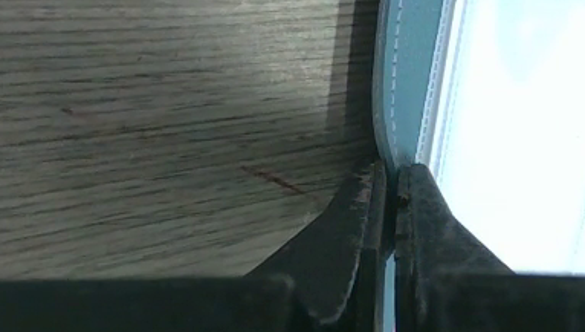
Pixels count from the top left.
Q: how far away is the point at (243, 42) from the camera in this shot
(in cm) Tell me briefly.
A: Around 13.0 cm.
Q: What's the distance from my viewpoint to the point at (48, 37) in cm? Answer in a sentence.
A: I'd say 11.6 cm.
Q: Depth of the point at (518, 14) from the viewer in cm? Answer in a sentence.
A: The depth is 14.7 cm.
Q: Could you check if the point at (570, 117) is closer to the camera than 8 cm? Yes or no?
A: No
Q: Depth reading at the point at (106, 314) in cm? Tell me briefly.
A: Roughly 3.6 cm from the viewpoint.
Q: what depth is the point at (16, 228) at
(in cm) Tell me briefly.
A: Around 12.7 cm.
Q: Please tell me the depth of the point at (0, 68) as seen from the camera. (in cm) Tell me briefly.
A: Depth: 11.5 cm.
